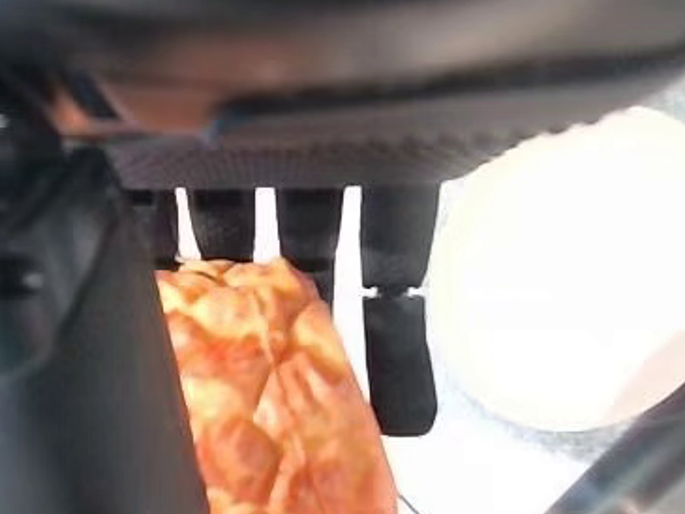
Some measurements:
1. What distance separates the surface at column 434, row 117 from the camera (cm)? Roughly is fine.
It's roughly 6 centimetres from the lens.
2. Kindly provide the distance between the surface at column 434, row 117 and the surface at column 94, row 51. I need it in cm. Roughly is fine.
About 3 centimetres apart.
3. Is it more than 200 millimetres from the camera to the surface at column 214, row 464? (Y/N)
N
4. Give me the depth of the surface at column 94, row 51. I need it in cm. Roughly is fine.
5 centimetres, roughly.
